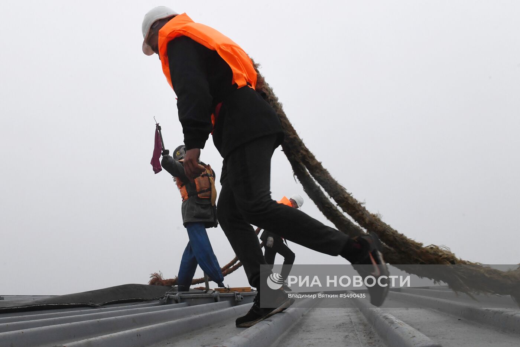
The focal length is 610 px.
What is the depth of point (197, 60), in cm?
288.0
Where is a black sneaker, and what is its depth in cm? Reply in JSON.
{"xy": [373, 266], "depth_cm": 267.8}
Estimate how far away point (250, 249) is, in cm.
303.5
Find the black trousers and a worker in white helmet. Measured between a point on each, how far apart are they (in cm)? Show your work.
Black trousers: at (263, 209), depth: about 281.7 cm
Worker in white helmet: at (243, 152), depth: about 286.8 cm
Difference in the image plane: about 28.4 cm
Depth difference = 286.8 - 281.7 = 5.1 cm
Straight-line distance = sqrt(difference in the image plane^2 + depth difference^2) = sqrt(28.4^2 + 5.1^2) = 28.9 cm
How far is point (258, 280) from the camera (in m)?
2.955
